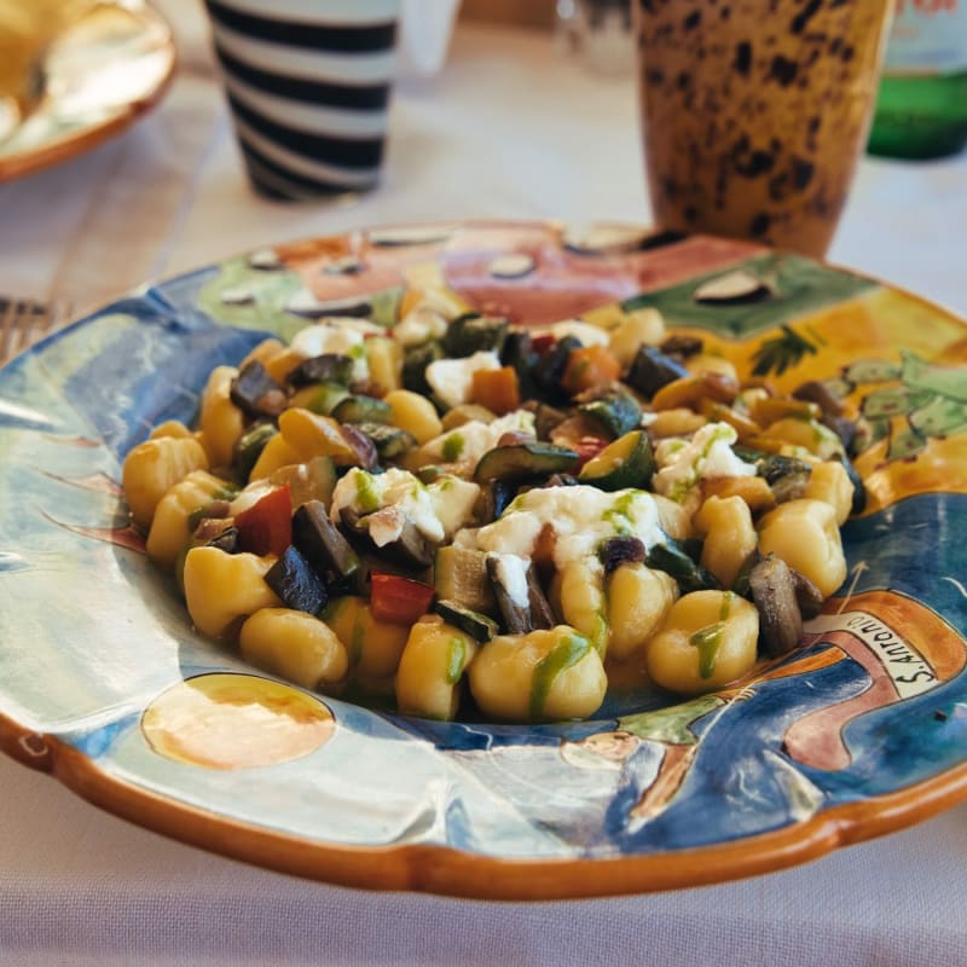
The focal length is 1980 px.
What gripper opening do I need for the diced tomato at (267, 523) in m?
~0.014 metres
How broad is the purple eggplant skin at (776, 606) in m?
~0.010 metres
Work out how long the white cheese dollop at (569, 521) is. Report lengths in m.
~0.048 metres
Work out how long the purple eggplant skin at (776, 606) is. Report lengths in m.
~0.024 metres
